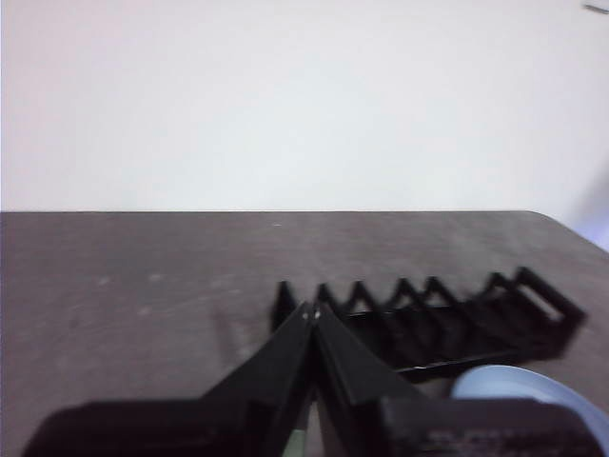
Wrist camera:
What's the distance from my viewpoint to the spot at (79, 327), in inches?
19.5 in.
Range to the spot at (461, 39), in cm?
80.5 cm.
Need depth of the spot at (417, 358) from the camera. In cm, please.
52.2 cm.
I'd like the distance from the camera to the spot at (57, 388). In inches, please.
16.6 in.
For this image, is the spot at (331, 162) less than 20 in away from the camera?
No.
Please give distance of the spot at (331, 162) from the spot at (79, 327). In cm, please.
52.5 cm.
